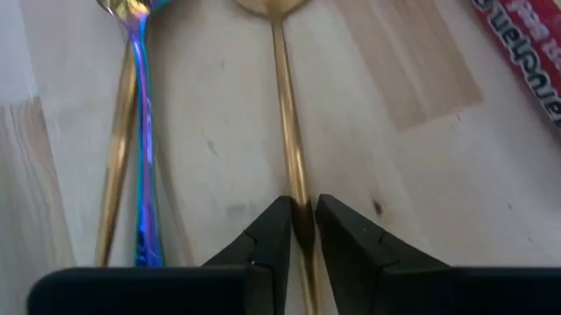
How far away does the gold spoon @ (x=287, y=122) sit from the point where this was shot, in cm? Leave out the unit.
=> 9.3
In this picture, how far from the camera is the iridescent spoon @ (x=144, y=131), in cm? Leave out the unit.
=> 9.4
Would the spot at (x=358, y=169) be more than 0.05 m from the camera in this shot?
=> yes
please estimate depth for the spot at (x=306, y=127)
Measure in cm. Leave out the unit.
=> 9.2
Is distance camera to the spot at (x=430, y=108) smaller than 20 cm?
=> yes
